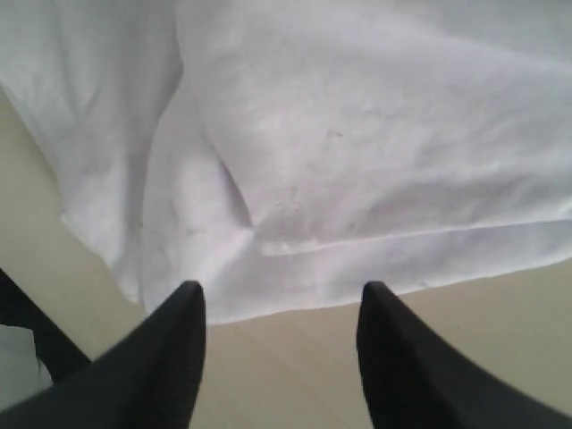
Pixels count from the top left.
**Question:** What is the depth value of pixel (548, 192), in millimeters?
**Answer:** 140mm

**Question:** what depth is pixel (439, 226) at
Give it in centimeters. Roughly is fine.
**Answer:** 16cm

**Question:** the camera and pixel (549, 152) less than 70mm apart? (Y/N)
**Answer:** N

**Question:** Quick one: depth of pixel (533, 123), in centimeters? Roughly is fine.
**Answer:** 14cm

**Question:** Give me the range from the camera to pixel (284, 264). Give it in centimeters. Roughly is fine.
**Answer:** 18cm

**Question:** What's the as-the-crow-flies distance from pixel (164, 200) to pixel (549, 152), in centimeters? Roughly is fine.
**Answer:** 15cm

